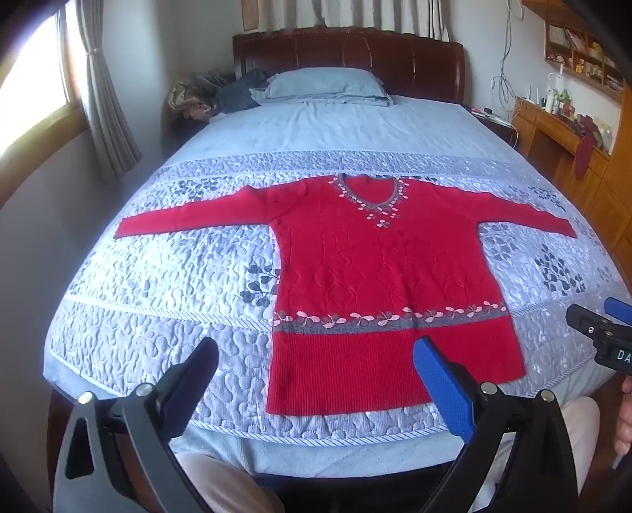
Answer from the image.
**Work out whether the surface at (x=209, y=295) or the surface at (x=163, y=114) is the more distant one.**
the surface at (x=163, y=114)

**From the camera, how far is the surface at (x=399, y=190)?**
592 millimeters

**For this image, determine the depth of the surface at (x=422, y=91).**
1361 millimeters

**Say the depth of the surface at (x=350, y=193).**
584 millimeters

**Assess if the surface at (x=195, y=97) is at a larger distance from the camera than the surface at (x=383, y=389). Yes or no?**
yes

